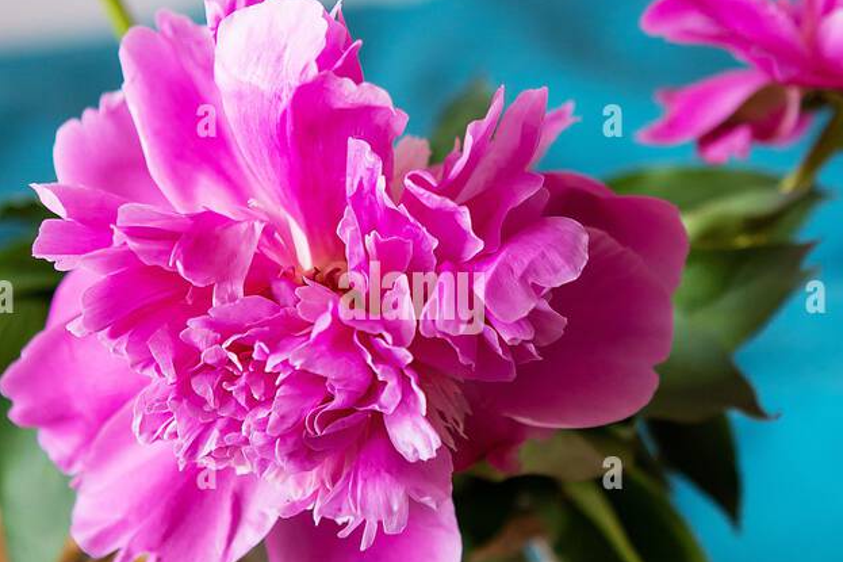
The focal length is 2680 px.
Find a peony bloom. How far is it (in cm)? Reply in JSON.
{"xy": [317, 317], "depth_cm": 49.6}
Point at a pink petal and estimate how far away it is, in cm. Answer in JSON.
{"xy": [605, 313], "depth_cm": 52.7}
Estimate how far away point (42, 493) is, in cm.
69.2
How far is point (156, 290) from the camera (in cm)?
50.2
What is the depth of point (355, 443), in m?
0.497
